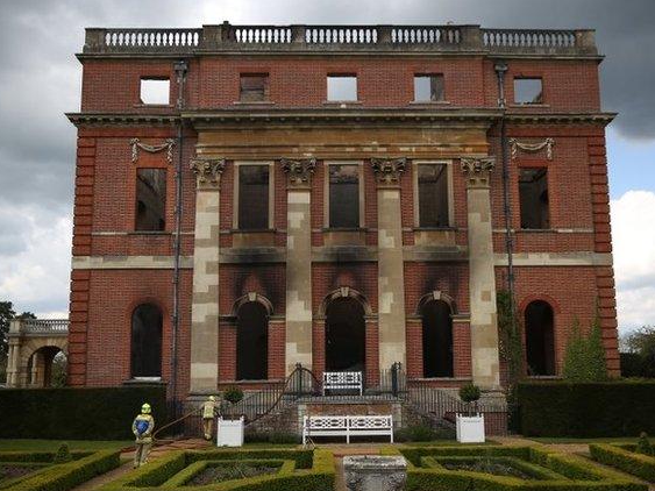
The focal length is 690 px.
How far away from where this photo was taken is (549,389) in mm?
21141

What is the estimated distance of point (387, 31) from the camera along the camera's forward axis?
25596mm

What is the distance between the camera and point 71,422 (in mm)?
21187

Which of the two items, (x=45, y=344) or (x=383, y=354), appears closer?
(x=383, y=354)

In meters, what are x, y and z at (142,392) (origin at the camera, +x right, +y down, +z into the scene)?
(-5.76, 4.59, 21.46)

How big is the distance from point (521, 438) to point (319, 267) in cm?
870

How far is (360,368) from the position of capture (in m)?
26.5

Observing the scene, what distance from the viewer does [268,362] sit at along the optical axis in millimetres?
24037

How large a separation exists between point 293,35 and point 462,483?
18064 mm

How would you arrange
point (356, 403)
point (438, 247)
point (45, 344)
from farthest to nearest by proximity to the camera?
point (45, 344) > point (438, 247) > point (356, 403)

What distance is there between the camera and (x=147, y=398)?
21487mm

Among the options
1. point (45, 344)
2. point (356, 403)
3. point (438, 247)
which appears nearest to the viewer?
point (356, 403)

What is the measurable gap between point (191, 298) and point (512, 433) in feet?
38.7

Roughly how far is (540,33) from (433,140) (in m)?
6.30

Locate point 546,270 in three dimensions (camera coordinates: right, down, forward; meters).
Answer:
(7.87, 0.90, 24.59)

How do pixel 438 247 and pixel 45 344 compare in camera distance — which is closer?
pixel 438 247

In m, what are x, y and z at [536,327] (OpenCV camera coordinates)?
(8.01, 3.14, 26.14)

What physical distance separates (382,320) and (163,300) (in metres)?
7.73

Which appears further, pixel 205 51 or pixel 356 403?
pixel 205 51

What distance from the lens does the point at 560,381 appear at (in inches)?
904

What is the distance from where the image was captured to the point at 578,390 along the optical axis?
20.9 meters

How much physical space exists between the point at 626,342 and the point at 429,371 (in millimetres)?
37691

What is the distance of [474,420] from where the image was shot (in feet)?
64.1
